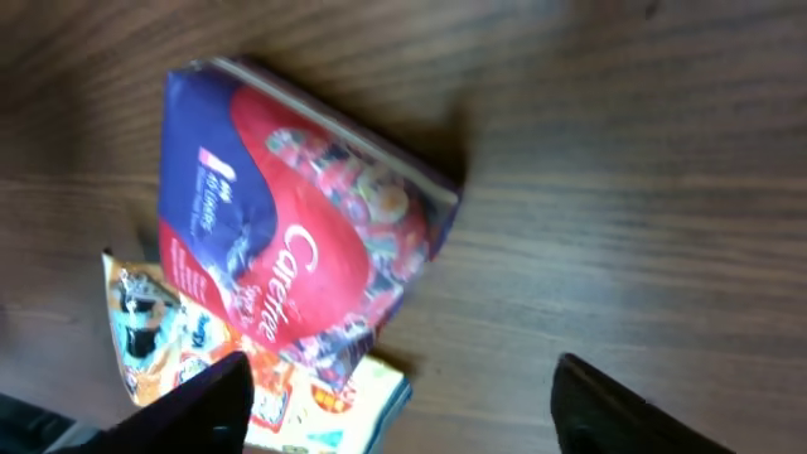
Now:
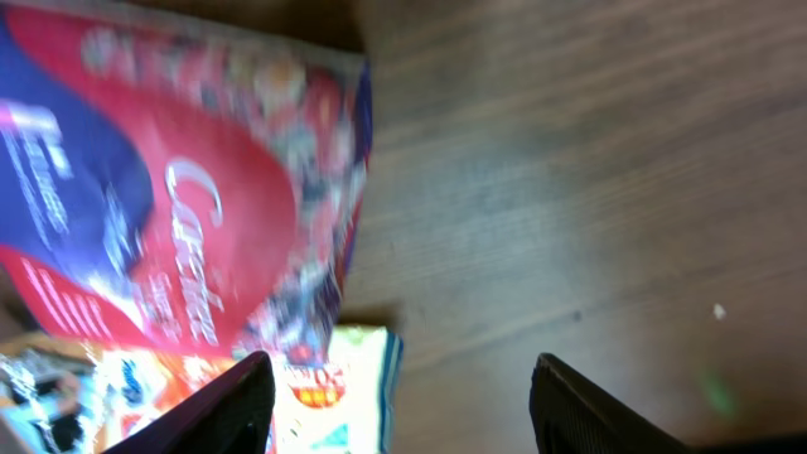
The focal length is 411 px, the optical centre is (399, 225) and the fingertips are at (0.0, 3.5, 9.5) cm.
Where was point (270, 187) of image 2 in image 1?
[354, 268]
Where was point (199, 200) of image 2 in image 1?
[302, 254]
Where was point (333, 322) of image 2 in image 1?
[361, 359]
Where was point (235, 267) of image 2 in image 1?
[307, 304]
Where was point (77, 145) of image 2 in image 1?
[240, 192]
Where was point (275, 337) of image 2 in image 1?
[314, 358]
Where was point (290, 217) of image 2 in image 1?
[359, 290]
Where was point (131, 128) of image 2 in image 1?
[278, 195]
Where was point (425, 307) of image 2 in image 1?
[442, 369]
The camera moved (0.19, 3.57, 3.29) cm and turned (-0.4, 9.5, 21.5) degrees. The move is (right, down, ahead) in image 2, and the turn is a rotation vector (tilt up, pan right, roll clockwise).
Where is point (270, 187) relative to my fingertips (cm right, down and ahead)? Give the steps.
Match in image 1: (354, 268)
Lens distortion: small
Without the rotation = (354, 268) rotated by (0.4, -9.5, -21.5) degrees = (304, 293)
Parallax in y = 293 - 187 = 106 px
Pixels from centre = 293 - 225 = 68 px
Depth = (focal length * move down - pixels from centre * move ahead) / parallax = (411 * 3.57 - 68 * 3.29) / 106 = (1467.27 - 223.72) / 106 = 1243.55 / 106 = 11.7 cm
Right of the camera = (x - centre x) * depth / focal length = (270 - 399) * 11.7 / 411 = -3.7 cm
Down from the camera = (y - centre y) * depth / focal length = (187 - 225) * 11.7 / 411 = -1.1 cm
From the fingertips = (right, down, depth) - fingertips = (-3.7, -1.1, 11.7) - (0.0, 3.5, 9.5) = (-3.7, -4.6, 2.2) cm
Between the fingers? no
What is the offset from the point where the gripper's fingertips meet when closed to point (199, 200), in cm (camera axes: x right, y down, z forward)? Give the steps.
Match in image 1: (302, 254)
Lens distortion: small
Without the rotation = (302, 254) rotated by (0.4, -9.5, -21.5) degrees = (246, 301)
Parallax in y = 301 - 200 = 101 px
Pixels from centre = 301 - 225 = 76 px
Depth = (focal length * move down - pixels from centre * move ahead) / parallax = (411 * 3.57 - 76 * 3.29) / 101 = (1467.27 - 250.04) / 101 = 1217.23 / 101 = 12.1 cm
Right of the camera = (x - centre x) * depth / focal length = (199 - 399) * 12.1 / 411 = -5.9 cm
Down from the camera = (y - centre y) * depth / focal length = (200 - 225) * 12.1 / 411 = -0.7 cm
From the fingertips = (right, down, depth) - fingertips = (-5.9, -0.7, 12.1) - (0.0, 3.5, 9.5) = (-5.9, -4.2, 2.6) cm
Between the fingers? no
